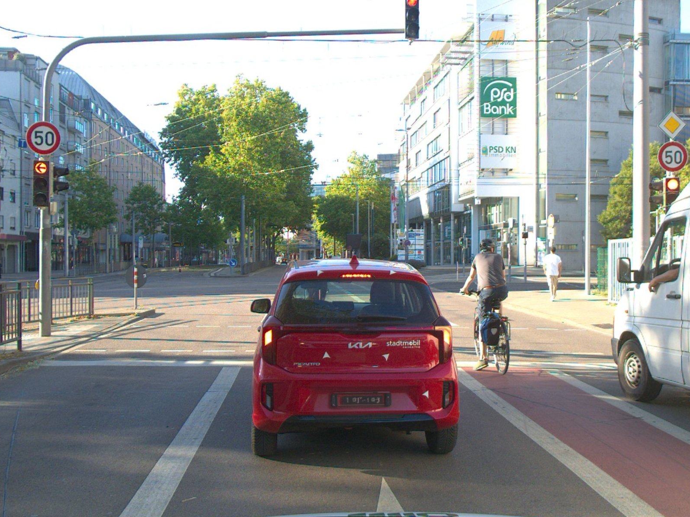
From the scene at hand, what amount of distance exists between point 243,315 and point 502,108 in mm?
53322

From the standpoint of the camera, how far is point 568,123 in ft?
203

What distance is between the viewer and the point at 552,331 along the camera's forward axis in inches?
593

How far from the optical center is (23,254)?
77462 mm

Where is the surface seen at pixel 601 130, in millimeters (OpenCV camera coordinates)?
(23357, -11122, 62624)

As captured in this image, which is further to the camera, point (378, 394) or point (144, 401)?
point (144, 401)

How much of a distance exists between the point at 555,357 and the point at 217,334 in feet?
21.3

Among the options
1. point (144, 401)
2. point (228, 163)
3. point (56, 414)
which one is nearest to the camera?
point (56, 414)

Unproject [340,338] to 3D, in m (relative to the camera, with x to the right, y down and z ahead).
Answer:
(-0.03, 0.56, 5.10)

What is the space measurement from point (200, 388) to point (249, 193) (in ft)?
186

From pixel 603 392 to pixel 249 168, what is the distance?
184 feet

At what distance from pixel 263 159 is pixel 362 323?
196ft

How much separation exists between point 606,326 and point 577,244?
48.3 meters

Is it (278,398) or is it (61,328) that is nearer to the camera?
(278,398)

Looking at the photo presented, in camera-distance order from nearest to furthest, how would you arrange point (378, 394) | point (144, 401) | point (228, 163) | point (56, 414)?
point (378, 394), point (56, 414), point (144, 401), point (228, 163)

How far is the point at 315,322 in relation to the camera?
197 inches

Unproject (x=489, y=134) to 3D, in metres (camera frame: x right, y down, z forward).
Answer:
(13.90, -11.36, 66.45)

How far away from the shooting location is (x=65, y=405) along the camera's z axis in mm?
7243

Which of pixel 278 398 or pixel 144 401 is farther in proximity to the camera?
pixel 144 401

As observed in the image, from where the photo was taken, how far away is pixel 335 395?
5.06 metres

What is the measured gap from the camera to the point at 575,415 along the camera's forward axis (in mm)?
6816

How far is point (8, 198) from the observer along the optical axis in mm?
73782

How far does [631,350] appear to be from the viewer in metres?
7.93
